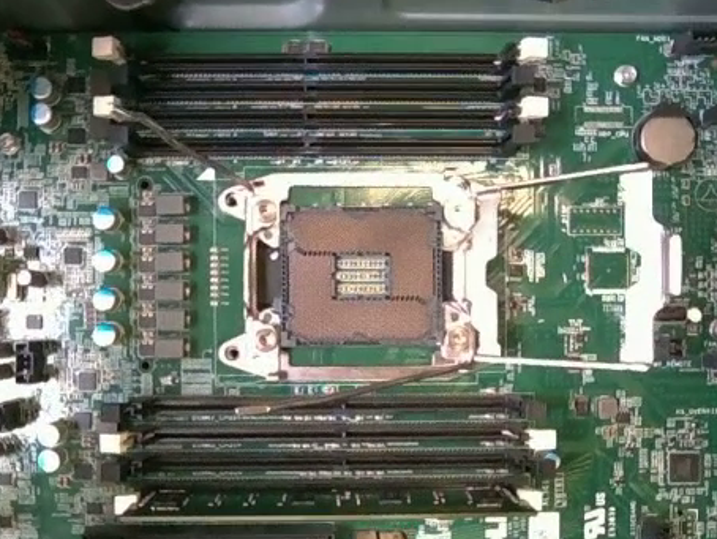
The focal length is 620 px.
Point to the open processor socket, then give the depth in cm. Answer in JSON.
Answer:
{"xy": [359, 272], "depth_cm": 23.1}

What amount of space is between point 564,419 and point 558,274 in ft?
0.179

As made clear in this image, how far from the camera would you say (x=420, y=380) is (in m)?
0.229

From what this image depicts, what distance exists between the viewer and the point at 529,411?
226 mm

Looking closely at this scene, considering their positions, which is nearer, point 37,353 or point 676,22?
point 37,353

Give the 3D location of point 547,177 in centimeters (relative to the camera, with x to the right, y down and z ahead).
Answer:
(7.0, -3.4, 23.6)

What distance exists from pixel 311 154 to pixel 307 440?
105mm

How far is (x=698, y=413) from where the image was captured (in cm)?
23.4

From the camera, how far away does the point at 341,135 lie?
0.766 feet

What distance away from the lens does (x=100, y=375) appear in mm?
224

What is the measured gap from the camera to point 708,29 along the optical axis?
0.796ft

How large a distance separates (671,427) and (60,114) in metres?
0.257

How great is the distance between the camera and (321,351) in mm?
228

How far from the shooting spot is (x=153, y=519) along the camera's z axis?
0.622 ft

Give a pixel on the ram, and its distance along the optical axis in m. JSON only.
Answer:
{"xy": [329, 500], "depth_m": 0.218}

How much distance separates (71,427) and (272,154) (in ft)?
0.412

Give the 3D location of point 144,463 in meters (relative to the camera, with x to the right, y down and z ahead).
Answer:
(-0.077, 0.070, 0.215)
